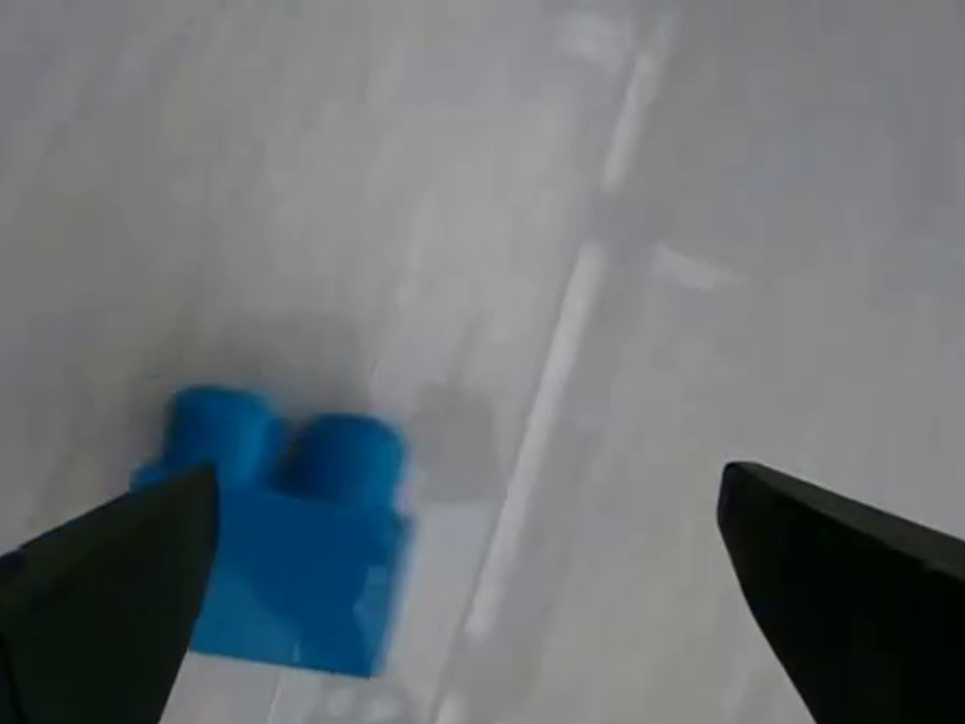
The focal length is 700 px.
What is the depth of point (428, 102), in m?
0.196
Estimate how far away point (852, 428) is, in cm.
21.7
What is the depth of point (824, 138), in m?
0.213
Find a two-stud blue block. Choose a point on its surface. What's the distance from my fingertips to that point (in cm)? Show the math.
Where the fingertips would meet: at (468, 509), depth ≈ 10.9 cm
Two-stud blue block: at (306, 578), depth ≈ 16.0 cm
Forward = object depth - fingertip depth = 16.0 - 10.9 = 5.1 cm
Right of the fingertips ≈ -3.2 cm
Down from the fingertips ≈ 2.5 cm
Total distance = sqrt(forward^2 + right^2 + down^2) = sqrt(5.1^2 + (-3.2)^2 + 2.5^2) = 6.5 cm
